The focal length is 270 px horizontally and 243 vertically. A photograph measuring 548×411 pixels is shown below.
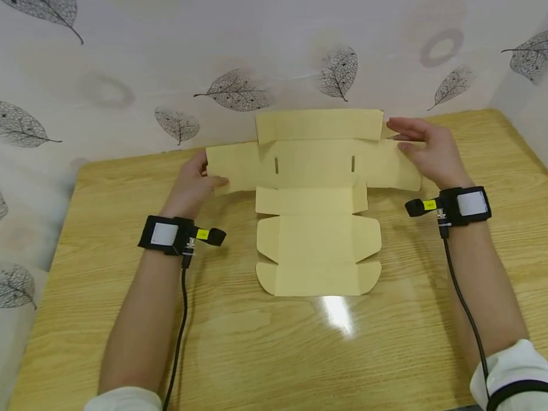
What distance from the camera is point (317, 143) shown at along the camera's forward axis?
487 millimetres

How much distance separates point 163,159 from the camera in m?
0.648

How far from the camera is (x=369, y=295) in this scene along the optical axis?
434 millimetres

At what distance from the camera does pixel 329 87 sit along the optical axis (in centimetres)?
50.6

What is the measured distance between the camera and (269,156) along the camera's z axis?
0.504m

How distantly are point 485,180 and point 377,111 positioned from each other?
0.296 m

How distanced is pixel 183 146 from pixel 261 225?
322mm

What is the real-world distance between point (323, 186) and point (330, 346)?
0.994 ft

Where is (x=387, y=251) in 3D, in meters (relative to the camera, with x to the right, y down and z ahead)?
(0.203, 0.092, 0.463)

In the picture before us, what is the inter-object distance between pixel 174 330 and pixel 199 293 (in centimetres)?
7.8

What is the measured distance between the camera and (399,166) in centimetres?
45.1

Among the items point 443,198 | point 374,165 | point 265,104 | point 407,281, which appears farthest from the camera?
point 265,104

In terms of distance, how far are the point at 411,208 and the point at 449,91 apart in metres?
0.345

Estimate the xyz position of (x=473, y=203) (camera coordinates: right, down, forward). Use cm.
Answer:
(26.7, -0.2, 33.3)

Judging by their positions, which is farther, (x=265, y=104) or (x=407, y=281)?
(x=265, y=104)

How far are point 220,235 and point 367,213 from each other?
0.880 ft

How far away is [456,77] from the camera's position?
0.504 metres

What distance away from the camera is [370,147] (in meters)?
0.468

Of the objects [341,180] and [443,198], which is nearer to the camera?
[443,198]

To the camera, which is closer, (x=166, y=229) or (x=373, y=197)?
(x=166, y=229)

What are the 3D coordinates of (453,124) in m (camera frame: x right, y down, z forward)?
(0.415, -0.208, 0.579)

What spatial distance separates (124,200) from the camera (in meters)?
0.592

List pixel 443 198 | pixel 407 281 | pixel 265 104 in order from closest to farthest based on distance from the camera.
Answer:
pixel 443 198, pixel 407 281, pixel 265 104
